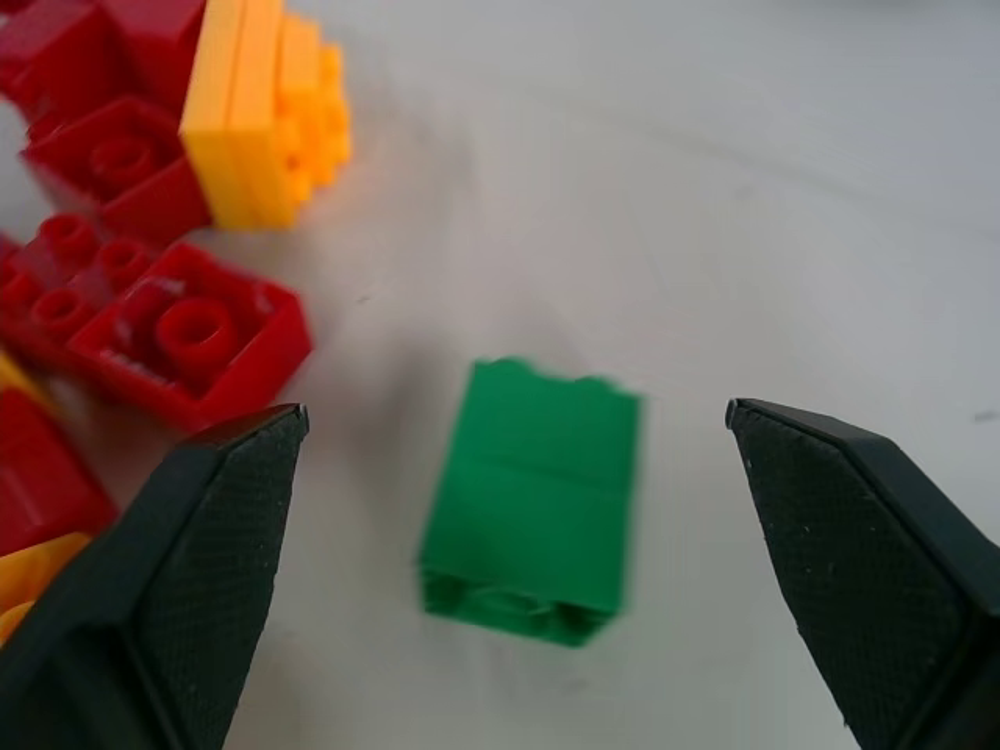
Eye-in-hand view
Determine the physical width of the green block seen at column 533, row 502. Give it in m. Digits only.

0.035

